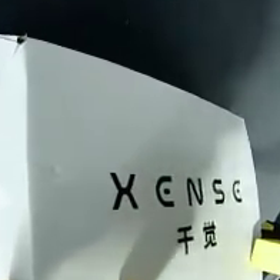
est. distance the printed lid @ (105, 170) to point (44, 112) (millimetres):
36
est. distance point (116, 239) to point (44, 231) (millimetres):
35
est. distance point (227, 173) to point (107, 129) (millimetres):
110
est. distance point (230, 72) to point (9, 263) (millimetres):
250
